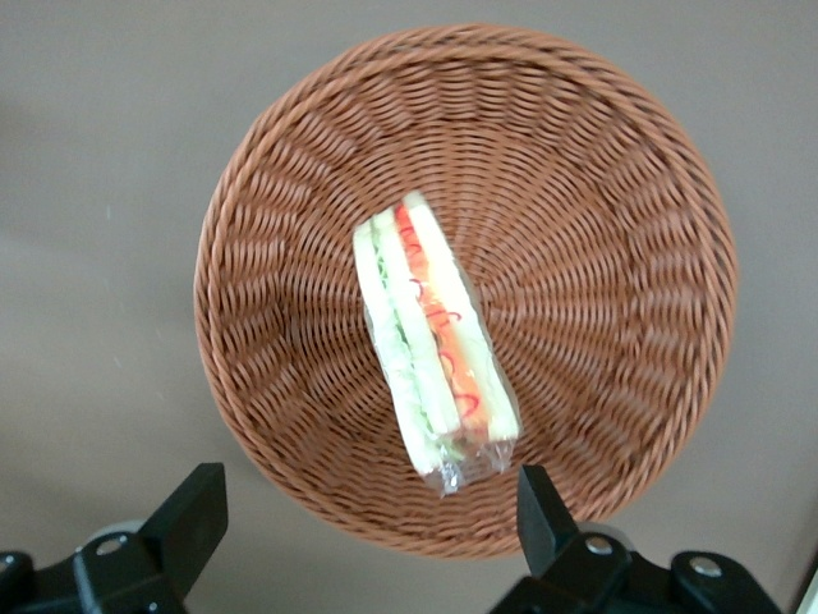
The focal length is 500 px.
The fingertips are 16.9 cm off the table.
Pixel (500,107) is 2.3 cm above the table.
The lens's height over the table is 32.2 cm.
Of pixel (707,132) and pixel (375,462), pixel (375,462) is higher.
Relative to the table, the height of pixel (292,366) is 1.9 cm.
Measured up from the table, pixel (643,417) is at 4.5 cm.
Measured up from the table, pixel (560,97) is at 3.9 cm.
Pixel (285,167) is 3.4 cm above the table.
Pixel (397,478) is 2.7 cm above the table.
